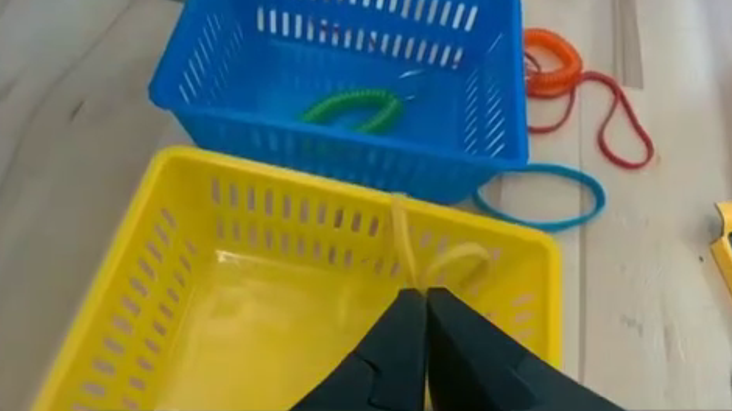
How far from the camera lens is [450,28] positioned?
0.272 meters

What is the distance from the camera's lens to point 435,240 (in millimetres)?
196

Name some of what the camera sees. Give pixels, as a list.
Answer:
- green band (354,105)

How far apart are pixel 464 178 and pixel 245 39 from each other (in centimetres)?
15.1

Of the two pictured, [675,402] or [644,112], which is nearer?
[675,402]

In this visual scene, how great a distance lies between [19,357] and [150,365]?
0.056 m

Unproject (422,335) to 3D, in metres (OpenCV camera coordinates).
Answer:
(0.009, 0.021, 0.080)

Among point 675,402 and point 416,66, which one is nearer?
point 675,402

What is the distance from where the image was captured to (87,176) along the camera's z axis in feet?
0.785

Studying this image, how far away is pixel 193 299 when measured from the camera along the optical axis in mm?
212

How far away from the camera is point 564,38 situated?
33.3 cm

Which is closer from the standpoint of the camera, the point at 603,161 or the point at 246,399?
the point at 246,399

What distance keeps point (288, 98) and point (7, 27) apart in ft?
0.511

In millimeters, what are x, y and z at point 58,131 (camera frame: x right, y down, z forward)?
(-149, -36, 249)

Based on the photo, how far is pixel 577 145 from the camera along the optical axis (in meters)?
0.288

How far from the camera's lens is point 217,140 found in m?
0.209

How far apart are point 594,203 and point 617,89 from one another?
0.298ft

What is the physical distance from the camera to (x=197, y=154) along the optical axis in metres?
0.184
